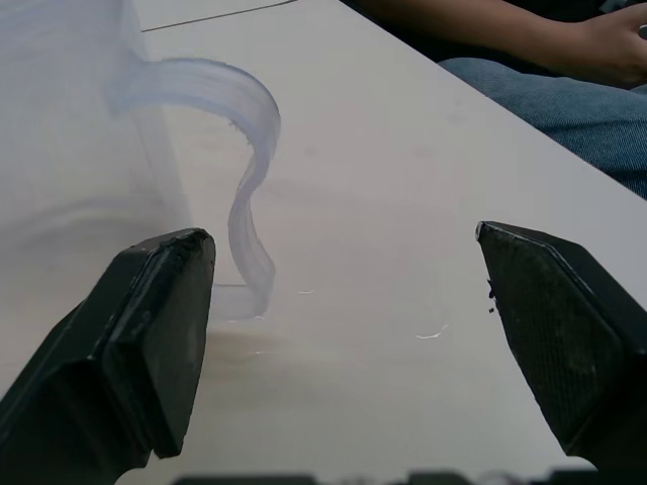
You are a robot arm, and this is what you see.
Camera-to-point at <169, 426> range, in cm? approximately 6.5cm
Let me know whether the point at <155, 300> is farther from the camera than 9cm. no
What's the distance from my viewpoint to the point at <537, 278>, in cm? approximately 7.4cm
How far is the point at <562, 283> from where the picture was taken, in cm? approximately 6.7cm
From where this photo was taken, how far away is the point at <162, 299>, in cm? approximately 6.4cm
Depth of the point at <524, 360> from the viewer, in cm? approximately 7.9cm
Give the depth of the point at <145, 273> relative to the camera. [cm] approximately 6.7cm
